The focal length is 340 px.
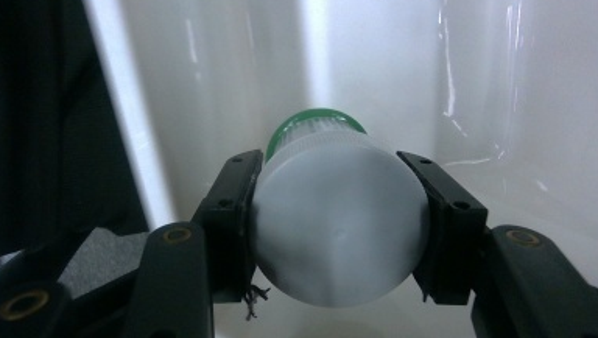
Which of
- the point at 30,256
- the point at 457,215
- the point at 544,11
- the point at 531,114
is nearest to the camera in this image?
the point at 457,215

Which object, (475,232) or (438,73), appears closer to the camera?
(475,232)

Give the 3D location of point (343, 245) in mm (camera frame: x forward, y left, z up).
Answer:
(78, -10, -17)

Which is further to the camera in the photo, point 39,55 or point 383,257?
point 39,55

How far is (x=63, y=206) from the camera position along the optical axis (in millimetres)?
266

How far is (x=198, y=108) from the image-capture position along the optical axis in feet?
0.68

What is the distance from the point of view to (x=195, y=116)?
0.687 ft

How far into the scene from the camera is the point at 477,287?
0.247 feet

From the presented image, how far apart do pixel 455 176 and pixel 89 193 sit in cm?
27.2

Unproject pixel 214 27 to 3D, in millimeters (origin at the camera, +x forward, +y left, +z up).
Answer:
(190, 48, 81)

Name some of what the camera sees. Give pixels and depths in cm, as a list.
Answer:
- white box (510, 94): 20.2 cm

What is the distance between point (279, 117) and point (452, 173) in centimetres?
11.7

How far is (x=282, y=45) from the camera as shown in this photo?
19.4cm

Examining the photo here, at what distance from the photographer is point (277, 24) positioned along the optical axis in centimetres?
19.0

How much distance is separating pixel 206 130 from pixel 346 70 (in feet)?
0.31

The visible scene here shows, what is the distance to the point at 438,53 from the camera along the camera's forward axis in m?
0.20

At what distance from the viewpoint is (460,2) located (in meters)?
0.18

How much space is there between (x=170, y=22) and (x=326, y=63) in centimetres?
9.2
